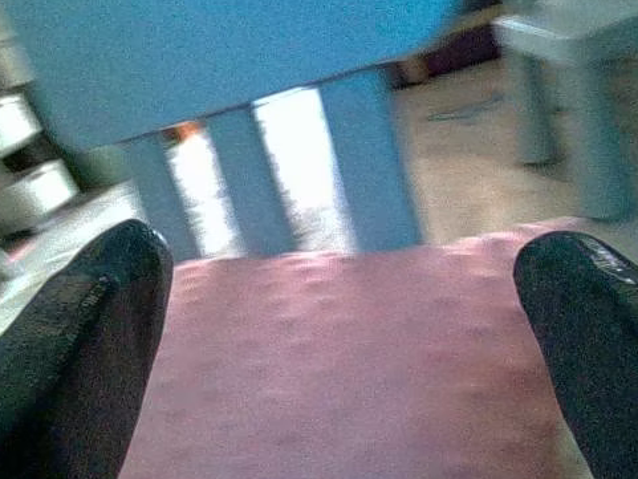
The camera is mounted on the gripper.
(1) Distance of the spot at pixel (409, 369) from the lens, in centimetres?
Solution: The depth is 24.4 cm.
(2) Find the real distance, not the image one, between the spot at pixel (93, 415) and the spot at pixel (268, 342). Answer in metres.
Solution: Approximately 0.236 m.
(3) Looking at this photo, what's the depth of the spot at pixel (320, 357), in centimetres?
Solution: About 27.6 cm.
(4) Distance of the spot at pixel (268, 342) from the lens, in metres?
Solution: 0.303 m or so.
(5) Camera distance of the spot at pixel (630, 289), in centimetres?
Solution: 7.7 cm or so.
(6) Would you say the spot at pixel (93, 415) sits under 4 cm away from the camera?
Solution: no
